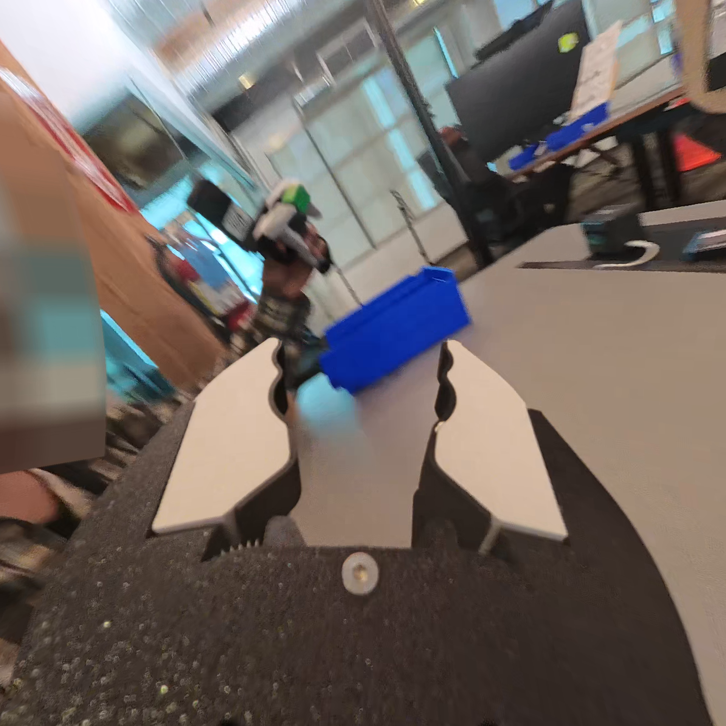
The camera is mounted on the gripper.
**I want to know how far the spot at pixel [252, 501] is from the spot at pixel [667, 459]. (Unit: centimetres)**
Approx. 26.8 cm.

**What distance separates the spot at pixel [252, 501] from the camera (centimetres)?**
Approx. 6.4 cm.

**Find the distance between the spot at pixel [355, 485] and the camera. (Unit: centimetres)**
Approx. 36.2 cm.

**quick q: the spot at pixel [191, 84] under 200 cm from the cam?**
No.

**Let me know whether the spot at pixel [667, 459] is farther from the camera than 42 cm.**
No.

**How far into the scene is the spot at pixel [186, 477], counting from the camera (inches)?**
Approx. 2.7 in.

